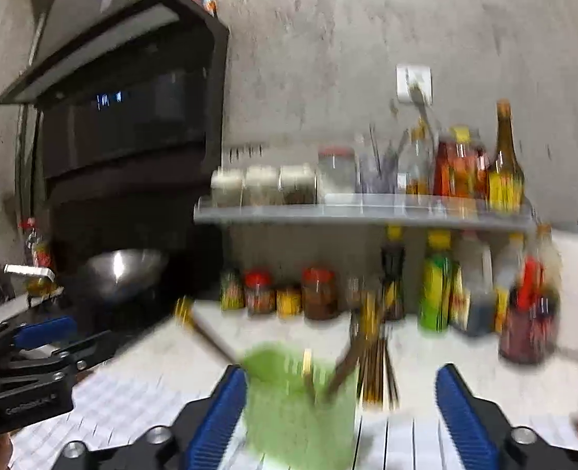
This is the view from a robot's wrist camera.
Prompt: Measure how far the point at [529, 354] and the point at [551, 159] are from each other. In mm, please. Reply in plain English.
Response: The distance separating the point at [529, 354] and the point at [551, 159] is roughly 518 millimetres.

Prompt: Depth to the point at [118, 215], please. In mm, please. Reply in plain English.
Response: The point at [118, 215] sits 992 millimetres from the camera.

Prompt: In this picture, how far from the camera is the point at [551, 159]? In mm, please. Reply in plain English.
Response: In this image, the depth of the point at [551, 159] is roughly 617 millimetres.

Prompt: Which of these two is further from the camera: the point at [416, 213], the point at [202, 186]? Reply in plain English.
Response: Of the point at [416, 213] and the point at [202, 186], the one farther from the camera is the point at [202, 186].

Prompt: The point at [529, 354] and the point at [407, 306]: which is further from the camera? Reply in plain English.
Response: In terms of distance to the camera, between the point at [529, 354] and the point at [407, 306] the larger belongs to the point at [407, 306].

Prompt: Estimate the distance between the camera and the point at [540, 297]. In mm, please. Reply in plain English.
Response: In camera coordinates, the point at [540, 297] has a depth of 462 millimetres.

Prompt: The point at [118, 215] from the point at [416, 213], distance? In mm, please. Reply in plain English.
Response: The direct distance between the point at [118, 215] and the point at [416, 213] works out to 922 millimetres.

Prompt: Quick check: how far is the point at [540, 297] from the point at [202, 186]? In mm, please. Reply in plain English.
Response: The straight-line distance between the point at [540, 297] and the point at [202, 186] is 860 millimetres.

